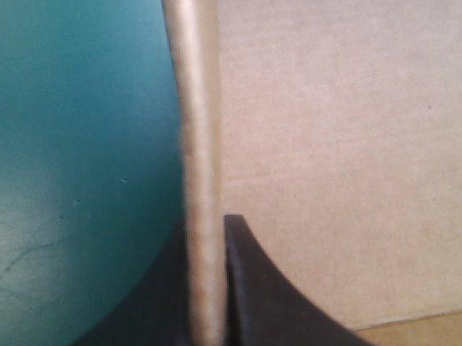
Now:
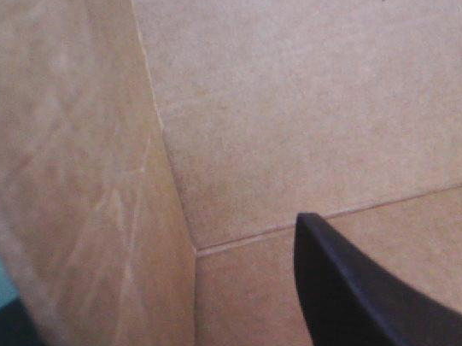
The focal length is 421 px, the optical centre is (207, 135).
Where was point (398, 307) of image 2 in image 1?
on the gripper
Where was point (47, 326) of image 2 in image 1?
on the gripper
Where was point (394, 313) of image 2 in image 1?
on the gripper
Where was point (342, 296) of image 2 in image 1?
on the gripper
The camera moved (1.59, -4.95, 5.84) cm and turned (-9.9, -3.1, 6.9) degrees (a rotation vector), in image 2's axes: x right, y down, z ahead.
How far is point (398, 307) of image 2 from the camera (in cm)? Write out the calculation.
Match in image 1: it moves with the camera, so can't triangulate
Depth by eye: about 7.2 cm
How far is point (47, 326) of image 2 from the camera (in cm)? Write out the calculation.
Match in image 1: it moves with the camera, so can't triangulate
Depth by eye: about 6.8 cm
